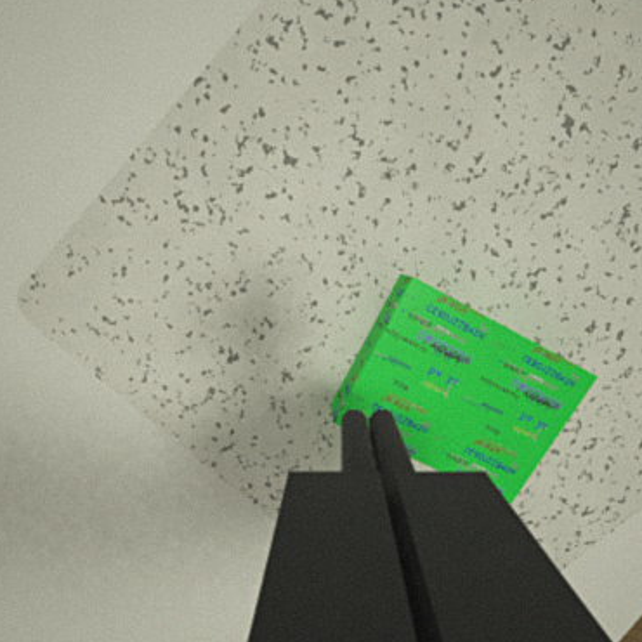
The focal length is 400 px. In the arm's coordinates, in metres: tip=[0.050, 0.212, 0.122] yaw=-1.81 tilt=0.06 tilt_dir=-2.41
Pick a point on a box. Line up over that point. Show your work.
Box: pixel (462, 386)
Where the gripper would land: (345, 363)
Offset right in the image ~ 0.059 m
Offset up in the image ~ -0.006 m
Image right, in the arm's axes = (cos(yaw), sin(yaw)) = (cos(-1.81), sin(-1.81)) = (-0.237, -0.972)
Image up, in the arm's axes = (-sin(yaw), cos(yaw)) = (0.972, -0.237)
Move = offset right * image right + offset up * image up = 0.059 * (-0.237, -0.972) + (-0.006) * (0.972, -0.237) = (-0.020, -0.056) m
New position = tip + move = (0.050, 0.212) + (-0.020, -0.056) = (0.030, 0.156) m
Length of the move = sqrt((-0.020)**2 + (-0.056)**2) = 0.059 m
Lined up already (within 0.02 m)? 0.059 >= 0.02, so no
